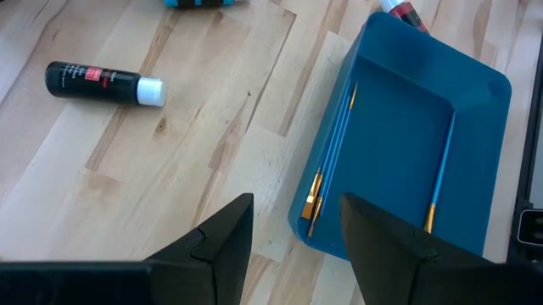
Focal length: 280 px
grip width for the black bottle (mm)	29
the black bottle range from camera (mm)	253
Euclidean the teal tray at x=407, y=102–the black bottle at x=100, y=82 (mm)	349
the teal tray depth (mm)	354
